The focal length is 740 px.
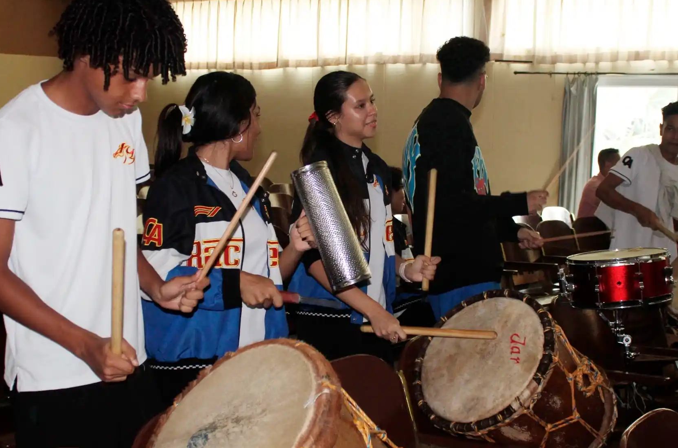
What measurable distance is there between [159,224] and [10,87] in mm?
8623

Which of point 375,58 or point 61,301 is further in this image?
point 375,58

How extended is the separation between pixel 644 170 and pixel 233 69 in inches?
219

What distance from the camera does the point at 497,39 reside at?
729 centimetres

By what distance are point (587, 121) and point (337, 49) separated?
280 centimetres

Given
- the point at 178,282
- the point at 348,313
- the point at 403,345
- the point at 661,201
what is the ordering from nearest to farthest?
the point at 178,282 → the point at 348,313 → the point at 403,345 → the point at 661,201

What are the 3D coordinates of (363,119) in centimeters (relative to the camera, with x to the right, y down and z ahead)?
(8, -36, 253)

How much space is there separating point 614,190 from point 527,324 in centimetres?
265

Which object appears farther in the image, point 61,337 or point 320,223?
point 320,223

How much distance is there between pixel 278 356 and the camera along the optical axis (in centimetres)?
137

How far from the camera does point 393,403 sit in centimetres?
201

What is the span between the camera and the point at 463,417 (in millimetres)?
2108

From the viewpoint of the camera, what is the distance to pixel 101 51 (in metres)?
1.46

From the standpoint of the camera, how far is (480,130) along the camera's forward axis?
7.61m

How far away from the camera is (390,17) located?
25.7 ft

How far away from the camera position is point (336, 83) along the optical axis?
8.36 feet

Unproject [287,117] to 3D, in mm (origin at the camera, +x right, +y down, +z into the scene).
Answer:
(-614, -1266, 8783)

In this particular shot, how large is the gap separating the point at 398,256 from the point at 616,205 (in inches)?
91.7

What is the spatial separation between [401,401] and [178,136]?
0.98 m

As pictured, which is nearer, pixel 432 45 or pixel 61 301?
pixel 61 301

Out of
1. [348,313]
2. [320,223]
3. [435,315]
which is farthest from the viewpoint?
[435,315]

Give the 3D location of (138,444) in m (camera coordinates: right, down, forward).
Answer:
(-0.39, 0.43, 1.45)

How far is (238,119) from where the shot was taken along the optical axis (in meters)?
2.08
